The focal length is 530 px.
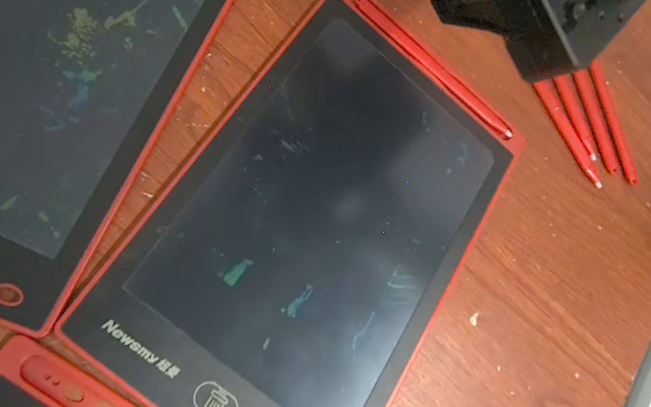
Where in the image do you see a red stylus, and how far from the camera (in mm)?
(429, 62), 302 mm

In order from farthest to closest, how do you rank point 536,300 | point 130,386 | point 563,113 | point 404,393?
point 563,113, point 536,300, point 404,393, point 130,386

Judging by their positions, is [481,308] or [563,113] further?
[563,113]

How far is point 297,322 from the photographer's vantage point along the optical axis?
0.849ft

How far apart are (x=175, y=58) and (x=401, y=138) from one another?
12.2 centimetres

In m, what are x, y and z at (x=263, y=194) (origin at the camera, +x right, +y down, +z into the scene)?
(-0.029, -0.005, 0.264)

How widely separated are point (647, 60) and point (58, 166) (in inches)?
14.50

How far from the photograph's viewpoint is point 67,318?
232 millimetres

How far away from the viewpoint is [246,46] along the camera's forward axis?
0.274 metres

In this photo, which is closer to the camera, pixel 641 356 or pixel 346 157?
pixel 346 157

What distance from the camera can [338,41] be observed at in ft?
0.943

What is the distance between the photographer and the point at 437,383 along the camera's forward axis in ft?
0.903

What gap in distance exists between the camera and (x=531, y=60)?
7.49 inches

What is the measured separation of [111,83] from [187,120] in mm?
37

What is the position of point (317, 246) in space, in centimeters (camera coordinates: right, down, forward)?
(-0.3, 1.9, 26.7)

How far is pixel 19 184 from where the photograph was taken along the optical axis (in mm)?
235

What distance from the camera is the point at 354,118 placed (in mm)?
283

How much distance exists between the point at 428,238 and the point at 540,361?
0.091m
